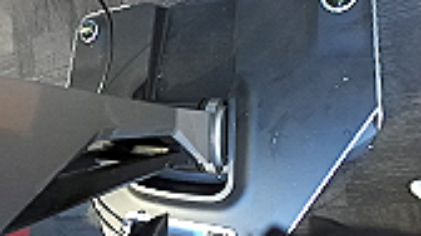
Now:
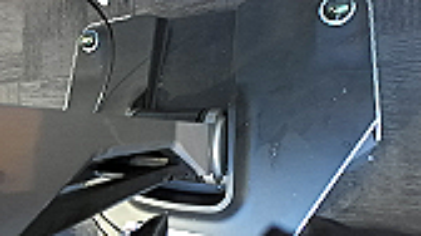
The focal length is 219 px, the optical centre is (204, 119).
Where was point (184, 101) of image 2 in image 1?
[185, 91]
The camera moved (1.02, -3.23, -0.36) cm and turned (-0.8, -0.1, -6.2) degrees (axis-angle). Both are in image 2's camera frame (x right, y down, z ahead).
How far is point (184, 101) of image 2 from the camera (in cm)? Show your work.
Same point in image 1: (185, 91)
Lens distortion: small
Corrected for the turn = (185, 91) rotated by (0.8, 0.1, 6.2) degrees = (189, 86)
Parallax in y = 86 − 101 = -15 px
Pixels from centre = 86 − 119 = -33 px
Depth = (focal length × move down − pixels from centre × move ahead) ÷ parallax = (219 × (-3.23) − (-33) × (-0.36)) ÷ (-15) = (-707.37 − 11.88) ÷ (-15) = -719.25 ÷ (-15) = 48.0 cm
